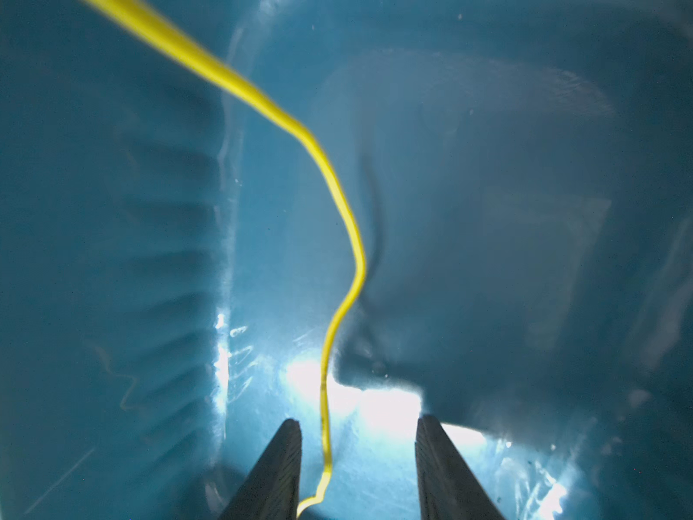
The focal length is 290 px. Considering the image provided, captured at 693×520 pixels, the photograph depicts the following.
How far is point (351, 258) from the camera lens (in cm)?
9.9

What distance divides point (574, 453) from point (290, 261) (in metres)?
0.11

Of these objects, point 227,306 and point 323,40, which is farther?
point 227,306

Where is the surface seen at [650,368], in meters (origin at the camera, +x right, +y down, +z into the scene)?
(0.081, 0.027, 0.080)

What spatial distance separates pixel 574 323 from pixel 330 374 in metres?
0.08

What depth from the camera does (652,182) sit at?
75mm

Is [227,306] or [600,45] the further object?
[227,306]

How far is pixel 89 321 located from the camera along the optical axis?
0.08 metres

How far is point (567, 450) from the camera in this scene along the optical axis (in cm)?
9.3

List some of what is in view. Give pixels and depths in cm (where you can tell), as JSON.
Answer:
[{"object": "thin yellow cable", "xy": [348, 216]}, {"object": "blue tray", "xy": [85, 225], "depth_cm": 7.2}]

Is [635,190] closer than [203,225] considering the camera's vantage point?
Yes

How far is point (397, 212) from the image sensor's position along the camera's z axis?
0.09m

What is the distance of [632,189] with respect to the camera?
7.6 cm

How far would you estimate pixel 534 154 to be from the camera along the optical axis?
8.0cm

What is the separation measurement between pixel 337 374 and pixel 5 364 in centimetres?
9.1

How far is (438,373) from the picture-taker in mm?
101

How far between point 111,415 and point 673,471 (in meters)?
0.16

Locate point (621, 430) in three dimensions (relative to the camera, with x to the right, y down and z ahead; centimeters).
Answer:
(7.9, 4.6, 8.5)
